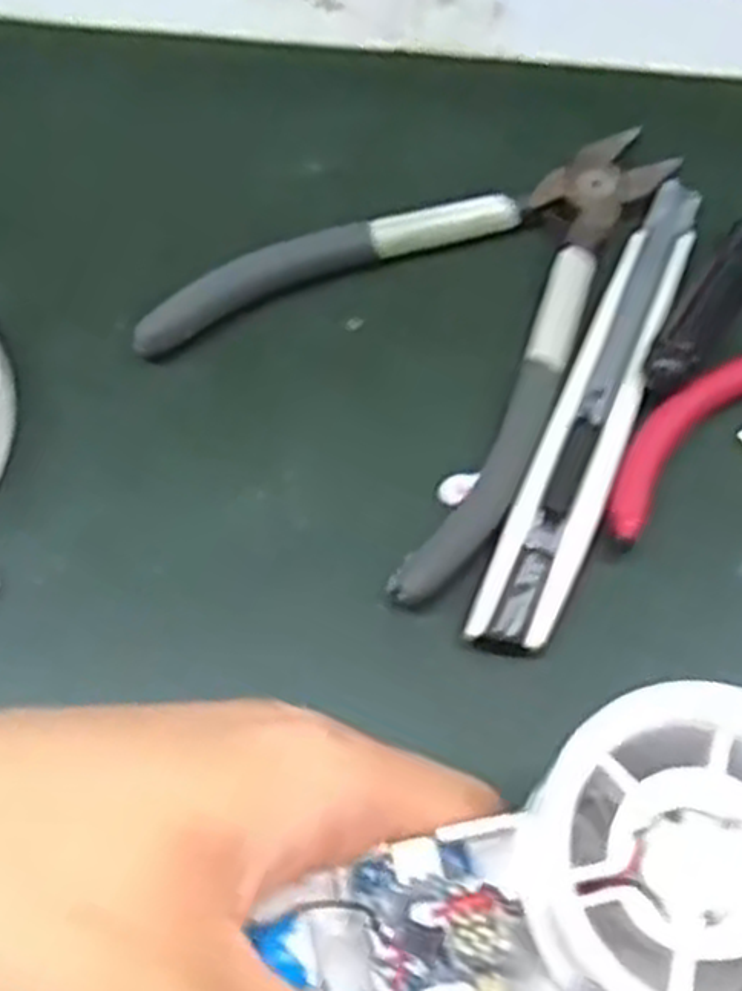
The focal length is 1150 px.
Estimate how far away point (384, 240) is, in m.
0.297
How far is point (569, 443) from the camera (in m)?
0.287
